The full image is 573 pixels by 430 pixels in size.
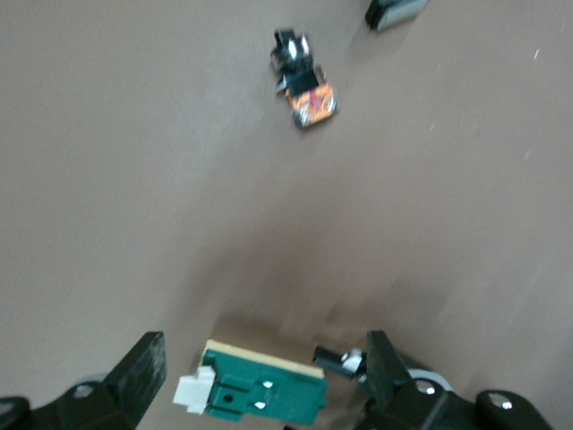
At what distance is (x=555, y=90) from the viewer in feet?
1.085

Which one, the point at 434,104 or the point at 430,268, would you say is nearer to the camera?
the point at 434,104

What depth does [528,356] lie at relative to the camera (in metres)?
0.375

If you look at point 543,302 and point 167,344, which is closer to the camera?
point 167,344

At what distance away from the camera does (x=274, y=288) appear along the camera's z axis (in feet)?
1.079

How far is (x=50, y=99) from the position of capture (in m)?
0.283

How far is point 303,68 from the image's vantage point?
273 mm

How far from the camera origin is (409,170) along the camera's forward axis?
326mm

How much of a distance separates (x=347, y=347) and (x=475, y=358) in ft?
0.472

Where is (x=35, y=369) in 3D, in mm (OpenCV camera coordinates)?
(-233, 141, 316)

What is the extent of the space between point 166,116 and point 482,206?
0.309 meters

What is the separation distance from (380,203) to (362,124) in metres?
0.076

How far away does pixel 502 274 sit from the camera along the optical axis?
0.355 metres

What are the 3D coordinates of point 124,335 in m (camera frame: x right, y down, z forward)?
(-0.152, 0.111, 0.320)

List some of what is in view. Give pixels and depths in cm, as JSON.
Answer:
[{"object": "load switch", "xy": [260, 390], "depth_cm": 31.0}]

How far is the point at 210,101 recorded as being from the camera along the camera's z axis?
11.69 inches

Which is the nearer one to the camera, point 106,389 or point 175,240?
point 106,389

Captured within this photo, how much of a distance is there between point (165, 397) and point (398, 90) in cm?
36.5
